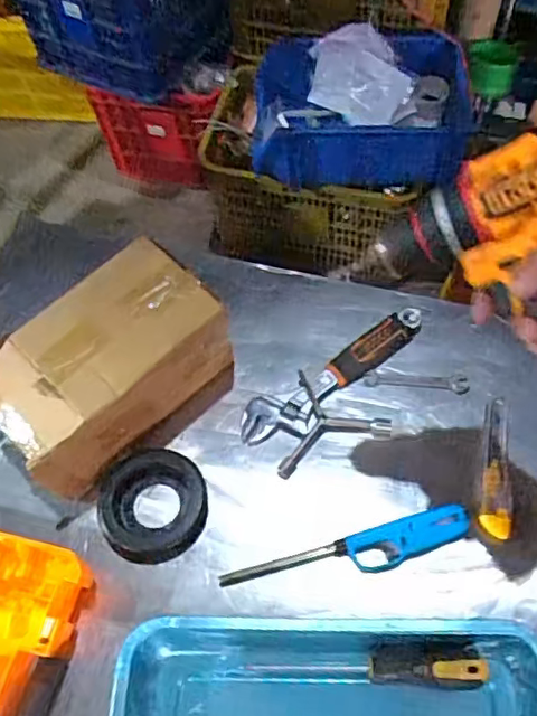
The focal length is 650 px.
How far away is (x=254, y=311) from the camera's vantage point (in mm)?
793

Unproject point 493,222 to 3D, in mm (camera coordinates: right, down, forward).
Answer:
(153, -92, 434)

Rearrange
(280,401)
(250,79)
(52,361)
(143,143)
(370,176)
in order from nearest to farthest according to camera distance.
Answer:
(52,361) < (280,401) < (370,176) < (250,79) < (143,143)

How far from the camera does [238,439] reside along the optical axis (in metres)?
0.729

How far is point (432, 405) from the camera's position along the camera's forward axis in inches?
28.88

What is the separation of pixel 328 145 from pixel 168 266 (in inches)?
31.79

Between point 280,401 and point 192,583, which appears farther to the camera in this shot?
point 280,401

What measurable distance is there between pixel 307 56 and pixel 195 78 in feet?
0.980

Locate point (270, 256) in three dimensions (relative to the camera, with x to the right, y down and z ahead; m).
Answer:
(0.007, -0.264, 1.722)

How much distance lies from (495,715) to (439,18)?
4.752ft

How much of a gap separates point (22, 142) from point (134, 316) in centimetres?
158.0

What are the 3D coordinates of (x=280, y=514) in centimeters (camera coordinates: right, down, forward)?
(1.3, 16.6, 68.9)

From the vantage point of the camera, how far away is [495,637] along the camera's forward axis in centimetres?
58.3

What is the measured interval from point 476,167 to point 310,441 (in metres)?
0.370

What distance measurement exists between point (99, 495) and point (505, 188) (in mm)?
507

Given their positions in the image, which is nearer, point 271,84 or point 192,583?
point 192,583

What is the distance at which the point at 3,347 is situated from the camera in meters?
0.672

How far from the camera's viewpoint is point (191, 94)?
5.271ft

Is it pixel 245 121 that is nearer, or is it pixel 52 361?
pixel 52 361

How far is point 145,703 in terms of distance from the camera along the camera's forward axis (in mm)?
593

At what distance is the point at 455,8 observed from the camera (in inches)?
58.50

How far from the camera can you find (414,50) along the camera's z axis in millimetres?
1389

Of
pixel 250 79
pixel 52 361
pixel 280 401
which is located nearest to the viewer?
pixel 52 361
